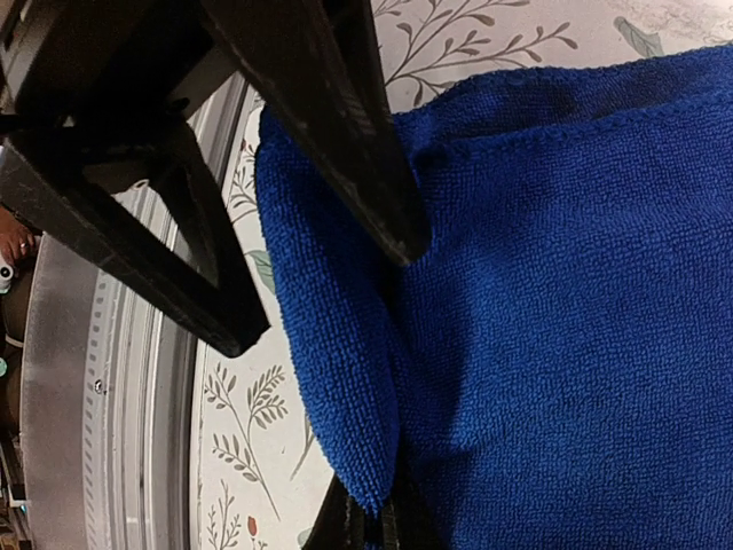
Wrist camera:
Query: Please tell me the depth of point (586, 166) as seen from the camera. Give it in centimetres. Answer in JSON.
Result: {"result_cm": 8.4}
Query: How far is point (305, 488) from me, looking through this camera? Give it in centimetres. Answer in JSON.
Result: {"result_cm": 11.8}
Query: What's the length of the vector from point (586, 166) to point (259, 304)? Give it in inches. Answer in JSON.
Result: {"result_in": 3.5}
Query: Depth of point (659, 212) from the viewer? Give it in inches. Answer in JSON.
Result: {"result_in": 2.8}
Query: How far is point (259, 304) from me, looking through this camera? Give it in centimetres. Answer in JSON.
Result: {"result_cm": 9.7}
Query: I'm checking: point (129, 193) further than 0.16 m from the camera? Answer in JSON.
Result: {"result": true}
